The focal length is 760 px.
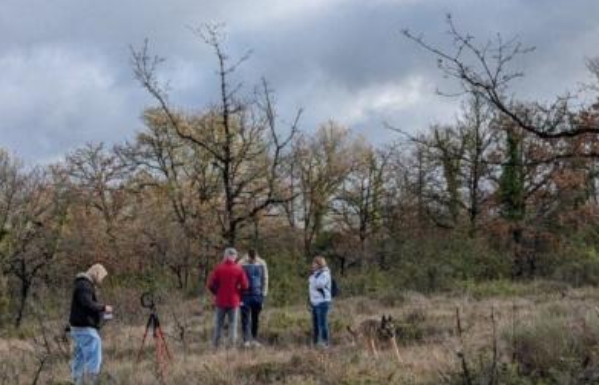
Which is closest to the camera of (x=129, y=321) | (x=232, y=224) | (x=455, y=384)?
(x=455, y=384)

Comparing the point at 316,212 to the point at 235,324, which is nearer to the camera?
the point at 235,324

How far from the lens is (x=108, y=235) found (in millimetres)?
29657

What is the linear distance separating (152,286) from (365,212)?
57.2 feet

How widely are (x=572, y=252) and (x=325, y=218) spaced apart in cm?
1633

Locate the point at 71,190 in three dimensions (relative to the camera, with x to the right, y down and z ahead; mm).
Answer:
(-10589, -78, 34944)

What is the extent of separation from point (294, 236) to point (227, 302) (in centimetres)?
2496

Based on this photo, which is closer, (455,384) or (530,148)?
(455,384)

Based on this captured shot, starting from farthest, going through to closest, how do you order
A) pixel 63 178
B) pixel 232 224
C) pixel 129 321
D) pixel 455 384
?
1. pixel 63 178
2. pixel 129 321
3. pixel 232 224
4. pixel 455 384

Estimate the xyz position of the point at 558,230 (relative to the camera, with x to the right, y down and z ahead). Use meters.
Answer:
(9.16, 1.34, 27.04)

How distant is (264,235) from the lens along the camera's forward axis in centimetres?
3647

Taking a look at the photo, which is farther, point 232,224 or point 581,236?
point 581,236

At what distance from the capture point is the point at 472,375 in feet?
25.5

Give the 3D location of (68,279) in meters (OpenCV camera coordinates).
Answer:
(-8.56, 3.21, 28.07)

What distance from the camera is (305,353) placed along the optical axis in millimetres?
11038

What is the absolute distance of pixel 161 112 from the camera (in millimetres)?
38243

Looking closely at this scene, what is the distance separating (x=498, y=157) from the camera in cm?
2781

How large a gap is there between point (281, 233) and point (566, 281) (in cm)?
1758

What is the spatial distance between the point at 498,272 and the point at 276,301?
27.7 feet

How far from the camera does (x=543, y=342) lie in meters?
8.82

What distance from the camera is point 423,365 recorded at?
9.42 m

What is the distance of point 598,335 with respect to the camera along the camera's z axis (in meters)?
8.87

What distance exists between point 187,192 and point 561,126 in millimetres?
27423
